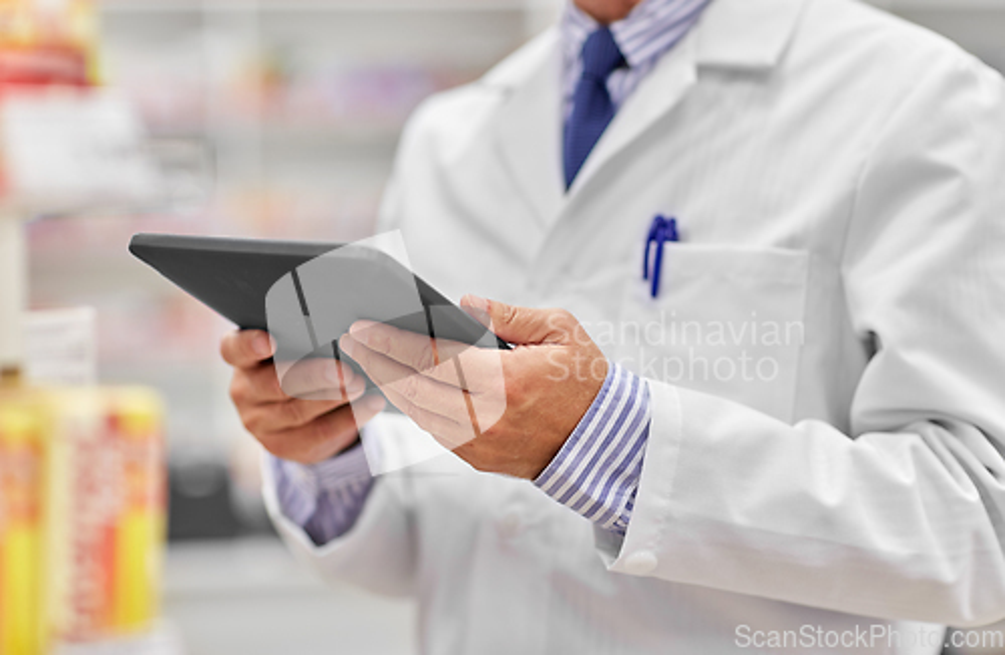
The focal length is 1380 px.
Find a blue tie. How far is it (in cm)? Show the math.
Pixel: (591, 101)
Edges: (567, 187), (608, 29)
Apparent size = √((608 − 567)² + (187 − 29)²) = 163 px
Real size ≈ 13.0 cm
Distance = focal length × real size / apparent size = 1380 × 13.0 / 163 = 110.1 cm
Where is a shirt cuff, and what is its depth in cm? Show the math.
Pixel: (604, 455)
Edges: (583, 515), (630, 372)
Apparent size = √((630 − 583)² + (515 − 372)²) = 151 px
Real size ≈ 9.5 cm
Distance = focal length × real size / apparent size = 1380 × 9.5 / 151 = 86.8 cm
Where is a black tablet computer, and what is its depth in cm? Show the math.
Pixel: (306, 290)
Edges: (129, 250), (507, 346)
Apparent size = √((507 − 129)² + (346 − 250)²) = 390 px
Real size ≈ 23.5 cm
Distance = focal length × real size / apparent size = 1380 × 23.5 / 390 = 83.2 cm
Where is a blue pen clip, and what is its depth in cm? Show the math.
Pixel: (658, 240)
Edges: (654, 296), (664, 217)
Apparent size = √((664 − 654)² + (296 − 217)²) = 80 px
Real size ≈ 5.8 cm
Distance = focal length × real size / apparent size = 1380 × 5.8 / 80 = 100.0 cm
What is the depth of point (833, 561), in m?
0.900
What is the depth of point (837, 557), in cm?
89.9
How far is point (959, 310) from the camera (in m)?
0.926
